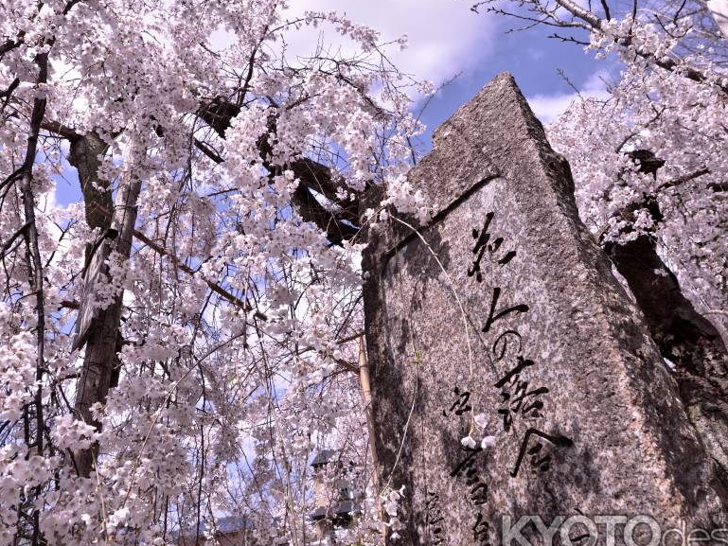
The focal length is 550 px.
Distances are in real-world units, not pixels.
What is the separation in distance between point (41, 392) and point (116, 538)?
560 millimetres

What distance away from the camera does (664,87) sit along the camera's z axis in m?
5.04

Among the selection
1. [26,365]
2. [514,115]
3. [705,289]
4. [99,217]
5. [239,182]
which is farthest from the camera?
[705,289]

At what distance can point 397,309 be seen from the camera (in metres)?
2.42

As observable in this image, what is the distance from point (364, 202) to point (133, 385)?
142 cm

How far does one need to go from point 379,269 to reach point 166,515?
1.42 m

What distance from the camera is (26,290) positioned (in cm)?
268

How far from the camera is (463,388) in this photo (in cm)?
202

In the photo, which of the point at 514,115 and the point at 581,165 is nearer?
the point at 514,115

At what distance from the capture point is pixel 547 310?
1.76m

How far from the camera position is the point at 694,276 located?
23.4 ft

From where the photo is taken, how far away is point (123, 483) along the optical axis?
2.01 metres

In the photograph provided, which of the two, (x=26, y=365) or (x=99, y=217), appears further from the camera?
(x=99, y=217)

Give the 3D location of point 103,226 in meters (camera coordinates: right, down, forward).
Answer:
(-1.67, -0.30, 3.43)

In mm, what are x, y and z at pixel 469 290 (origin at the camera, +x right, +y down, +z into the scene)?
(394, 67, 2087)

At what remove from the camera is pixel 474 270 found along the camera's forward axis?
82.1 inches

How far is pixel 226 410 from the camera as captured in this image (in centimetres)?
285

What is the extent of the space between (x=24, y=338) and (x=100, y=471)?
55cm

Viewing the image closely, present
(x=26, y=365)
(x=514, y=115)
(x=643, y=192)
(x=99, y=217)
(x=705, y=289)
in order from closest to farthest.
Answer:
1. (x=26, y=365)
2. (x=514, y=115)
3. (x=99, y=217)
4. (x=643, y=192)
5. (x=705, y=289)

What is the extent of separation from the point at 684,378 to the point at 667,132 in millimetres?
2429

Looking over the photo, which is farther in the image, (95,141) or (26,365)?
(95,141)

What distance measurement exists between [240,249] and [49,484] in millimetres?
1135

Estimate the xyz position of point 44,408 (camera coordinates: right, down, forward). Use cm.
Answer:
(-125, 53, 209)
